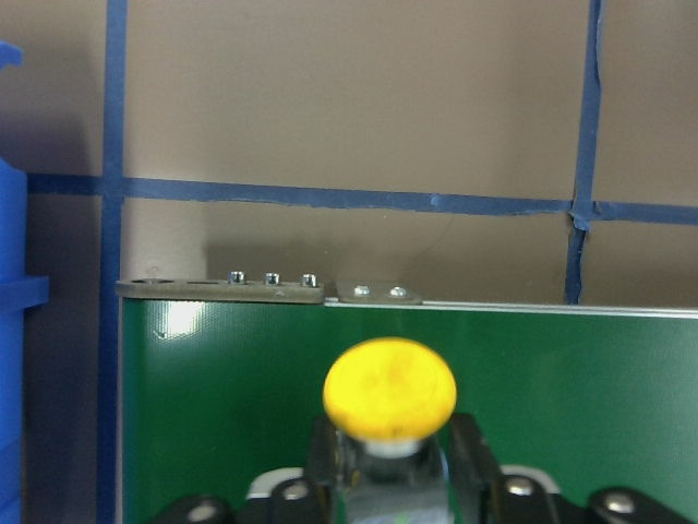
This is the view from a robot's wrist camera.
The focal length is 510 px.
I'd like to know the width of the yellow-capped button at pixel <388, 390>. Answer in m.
About 0.041 m

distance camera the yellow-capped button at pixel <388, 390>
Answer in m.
About 0.156 m

